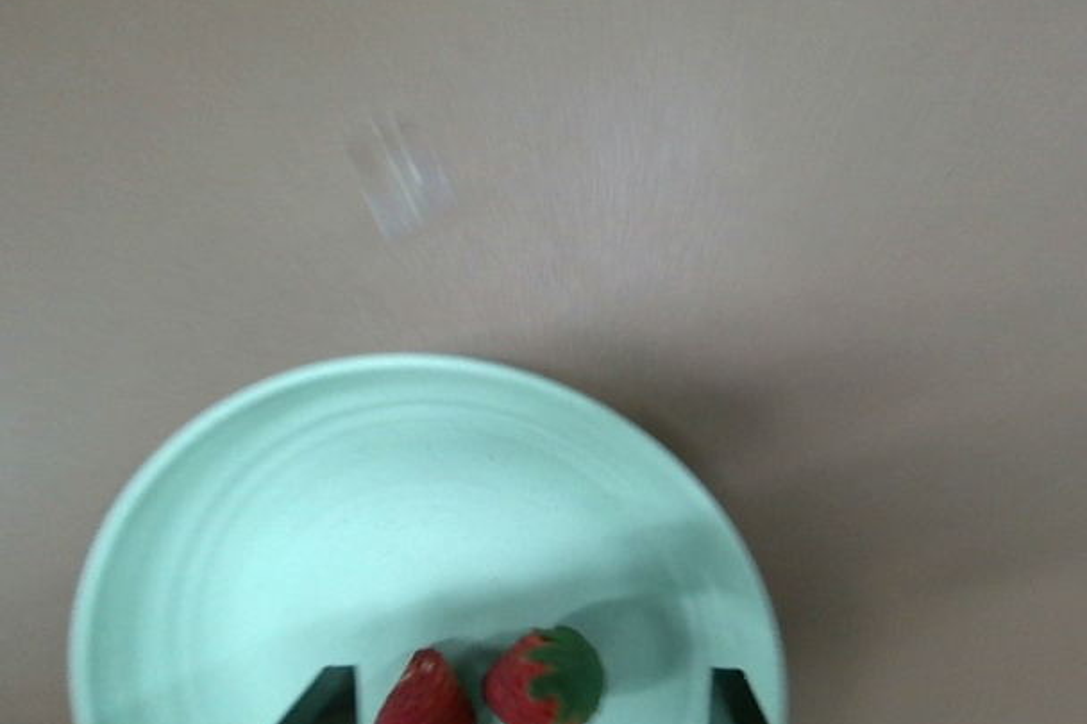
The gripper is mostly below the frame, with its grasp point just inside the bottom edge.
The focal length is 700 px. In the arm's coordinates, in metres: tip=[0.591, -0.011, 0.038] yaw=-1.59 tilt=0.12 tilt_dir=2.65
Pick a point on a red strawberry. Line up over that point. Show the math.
Red strawberry: at (546, 681)
Spot straight below the gripper: (546, 630)
Error right in the picture ~ 0.001 m
Error up in the picture ~ -0.009 m
Picture right, in the arm's axes = (cos(yaw), sin(yaw)) = (cos(-1.59), sin(-1.59)) = (-0.019, -1.000)
Picture up, in the arm's axes = (-sin(yaw), cos(yaw)) = (1.000, -0.019)
Move = error right * picture right + error up * picture up = 0.001 * (-0.019, -1.000) + (-0.009) * (1.000, -0.019) = (-0.009, -0.001) m
Goal = tip + move = (0.591, -0.011) + (-0.009, -0.001) = (0.582, -0.012) m
Length of the move = sqrt((-0.009)**2 + (-0.001)**2) = 0.009 m
Lined up already (within 0.02 m)? 0.009 < 0.02, so yes
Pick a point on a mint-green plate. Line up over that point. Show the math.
Mint-green plate: at (367, 510)
Spot straight below the gripper: (546, 630)
Error right in the picture ~ -0.053 m
Error up in the picture ~ 0.031 m
Picture right, in the arm's axes = (cos(yaw), sin(yaw)) = (cos(-1.59), sin(-1.59)) = (-0.019, -1.000)
Picture up, in the arm's axes = (-sin(yaw), cos(yaw)) = (1.000, -0.019)
Move = error right * picture right + error up * picture up = -0.053 * (-0.019, -1.000) + 0.031 * (1.000, -0.019) = (0.032, 0.052) m
Goal = tip + move = (0.591, -0.011) + (0.032, 0.052) = (0.623, 0.041) m
Length of the move = sqrt(0.032**2 + 0.052**2) = 0.061 m
Lined up already (within 0.02 m)? 0.061 >= 0.02, so no
